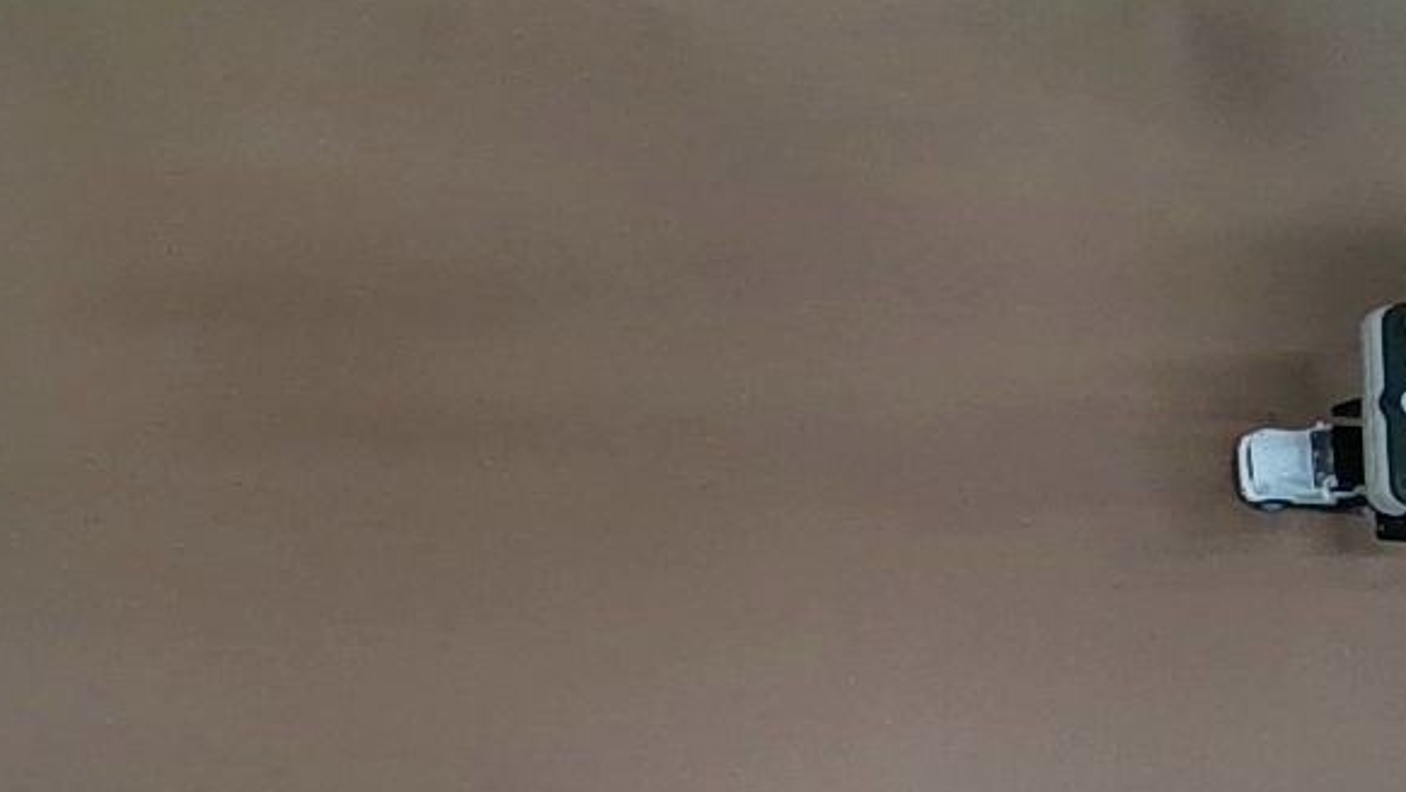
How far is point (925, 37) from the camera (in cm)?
121.0
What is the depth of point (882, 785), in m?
1.036
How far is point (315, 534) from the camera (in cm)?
109.2
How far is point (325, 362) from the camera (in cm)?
113.4
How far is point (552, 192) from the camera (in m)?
1.175
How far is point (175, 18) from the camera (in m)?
1.221
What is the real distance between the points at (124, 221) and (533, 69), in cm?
32.9
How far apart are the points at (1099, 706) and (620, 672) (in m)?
0.319
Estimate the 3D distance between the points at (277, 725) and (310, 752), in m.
0.030
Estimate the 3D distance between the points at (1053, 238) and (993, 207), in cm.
5.0
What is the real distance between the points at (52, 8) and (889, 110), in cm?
64.9
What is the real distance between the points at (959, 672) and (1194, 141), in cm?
45.3
